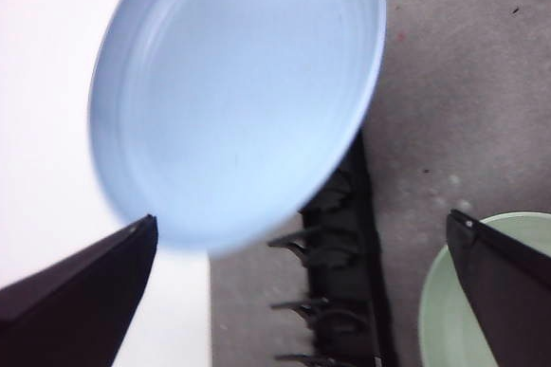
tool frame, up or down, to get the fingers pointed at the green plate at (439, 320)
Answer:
down
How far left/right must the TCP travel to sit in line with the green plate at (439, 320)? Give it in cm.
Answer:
right 11.7 cm
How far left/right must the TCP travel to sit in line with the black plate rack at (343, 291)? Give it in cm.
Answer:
right 4.4 cm
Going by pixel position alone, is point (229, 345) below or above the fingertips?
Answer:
below
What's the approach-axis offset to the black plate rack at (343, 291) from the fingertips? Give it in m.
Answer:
0.270 m
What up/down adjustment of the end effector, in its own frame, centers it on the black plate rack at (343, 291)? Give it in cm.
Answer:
down 24.9 cm
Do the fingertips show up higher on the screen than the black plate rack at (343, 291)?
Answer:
yes
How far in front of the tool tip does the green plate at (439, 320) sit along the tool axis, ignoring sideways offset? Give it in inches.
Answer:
7.1 in
